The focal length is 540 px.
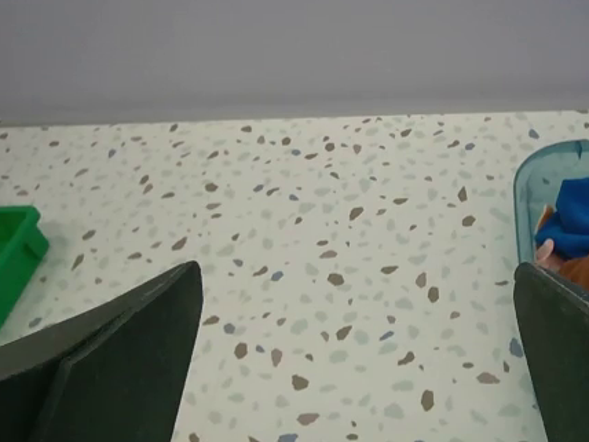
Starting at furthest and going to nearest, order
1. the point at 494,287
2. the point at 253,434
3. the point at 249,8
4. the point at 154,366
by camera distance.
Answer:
the point at 249,8 → the point at 494,287 → the point at 253,434 → the point at 154,366

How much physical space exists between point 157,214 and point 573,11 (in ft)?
2.021

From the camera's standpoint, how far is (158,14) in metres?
0.807

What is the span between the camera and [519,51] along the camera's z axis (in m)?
0.717

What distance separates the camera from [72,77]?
0.939 m

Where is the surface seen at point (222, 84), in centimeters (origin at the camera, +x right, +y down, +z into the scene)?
(-11.3, -21.7, 87.9)

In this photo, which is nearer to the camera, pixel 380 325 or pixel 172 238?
pixel 380 325

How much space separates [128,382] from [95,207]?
743mm

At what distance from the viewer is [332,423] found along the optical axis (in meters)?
0.513

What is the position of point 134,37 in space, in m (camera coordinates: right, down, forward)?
(-0.242, -0.279, 0.850)

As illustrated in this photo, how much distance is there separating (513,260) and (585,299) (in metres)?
0.512

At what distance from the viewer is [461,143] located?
72.4cm

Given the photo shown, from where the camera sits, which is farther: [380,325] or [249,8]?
[249,8]

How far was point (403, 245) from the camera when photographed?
0.632 metres

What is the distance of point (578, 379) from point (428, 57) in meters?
0.721

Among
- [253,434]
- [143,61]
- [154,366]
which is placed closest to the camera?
[154,366]

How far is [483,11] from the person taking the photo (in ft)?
2.253

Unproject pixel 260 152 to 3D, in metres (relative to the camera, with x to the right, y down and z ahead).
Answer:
(-0.048, -0.101, 0.806)

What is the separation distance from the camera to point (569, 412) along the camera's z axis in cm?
10.6

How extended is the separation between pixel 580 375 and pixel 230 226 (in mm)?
634

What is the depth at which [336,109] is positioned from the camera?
84.3 centimetres

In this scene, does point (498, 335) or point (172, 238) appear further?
point (172, 238)

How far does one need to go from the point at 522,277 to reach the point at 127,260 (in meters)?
0.643
